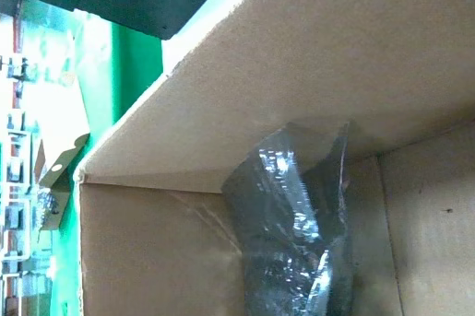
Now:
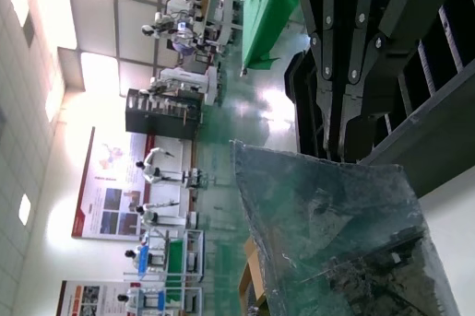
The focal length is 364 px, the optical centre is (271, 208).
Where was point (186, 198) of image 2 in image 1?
[8, 91]
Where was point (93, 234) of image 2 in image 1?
out of view
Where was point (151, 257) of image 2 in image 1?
out of view
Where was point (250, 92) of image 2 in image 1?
out of view
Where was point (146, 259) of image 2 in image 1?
out of view
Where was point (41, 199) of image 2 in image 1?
out of view
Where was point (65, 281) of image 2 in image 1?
out of view
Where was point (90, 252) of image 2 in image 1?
out of view
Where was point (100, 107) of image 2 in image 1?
out of view
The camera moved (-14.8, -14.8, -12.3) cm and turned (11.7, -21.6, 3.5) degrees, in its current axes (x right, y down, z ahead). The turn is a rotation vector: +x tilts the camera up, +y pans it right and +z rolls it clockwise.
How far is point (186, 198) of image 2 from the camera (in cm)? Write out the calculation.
Match in image 1: (8, 91)
Lens distortion: small
With the camera's turn undone = (8, 91) rotated by (-11.7, 21.6, -3.5) degrees = (181, 191)
Parallax in y = 191 - 198 = -7 px, too small to triangulate
Estimated depth ≈ 765.3 cm
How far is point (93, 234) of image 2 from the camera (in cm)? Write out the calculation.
Match in image 1: out of view, so can't triangulate
Estimated depth ≈ 715.3 cm
